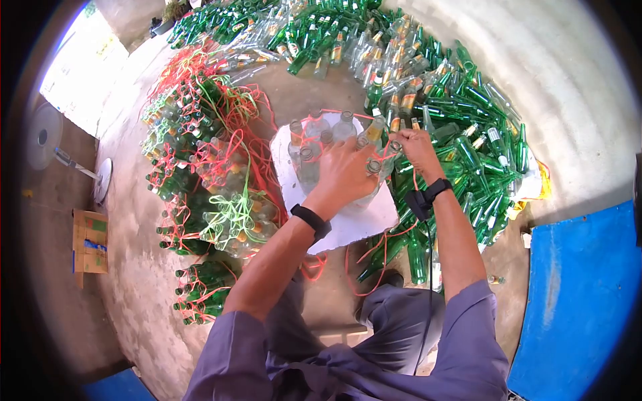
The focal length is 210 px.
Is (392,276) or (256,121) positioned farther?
(256,121)

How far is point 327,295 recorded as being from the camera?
76.0 cm

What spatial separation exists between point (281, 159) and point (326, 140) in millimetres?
296

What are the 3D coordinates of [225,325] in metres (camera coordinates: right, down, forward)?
(-0.148, 0.168, 0.212)

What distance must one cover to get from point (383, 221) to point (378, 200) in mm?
71

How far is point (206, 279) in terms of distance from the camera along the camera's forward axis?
61.6cm

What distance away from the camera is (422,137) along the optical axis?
38.5cm

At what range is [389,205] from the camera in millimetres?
637

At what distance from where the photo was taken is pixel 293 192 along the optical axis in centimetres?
64.0

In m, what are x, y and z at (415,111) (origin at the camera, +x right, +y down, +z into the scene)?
(0.406, -0.449, 0.911)

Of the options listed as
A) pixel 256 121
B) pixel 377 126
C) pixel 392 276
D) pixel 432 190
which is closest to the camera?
pixel 432 190

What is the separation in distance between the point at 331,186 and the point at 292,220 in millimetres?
86

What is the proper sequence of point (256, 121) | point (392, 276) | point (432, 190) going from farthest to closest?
point (256, 121) → point (392, 276) → point (432, 190)

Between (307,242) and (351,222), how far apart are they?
31.9 centimetres

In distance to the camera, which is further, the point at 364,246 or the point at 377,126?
the point at 364,246

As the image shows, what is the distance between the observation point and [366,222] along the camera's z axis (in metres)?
0.622

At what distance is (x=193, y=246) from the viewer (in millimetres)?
645

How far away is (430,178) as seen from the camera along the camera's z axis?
36.9cm

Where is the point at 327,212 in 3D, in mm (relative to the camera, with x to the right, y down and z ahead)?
(-13, 19, 331)

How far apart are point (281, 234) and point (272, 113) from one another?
84.5cm

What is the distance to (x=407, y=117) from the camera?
0.922m

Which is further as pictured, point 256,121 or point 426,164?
point 256,121

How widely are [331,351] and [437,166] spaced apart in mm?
459
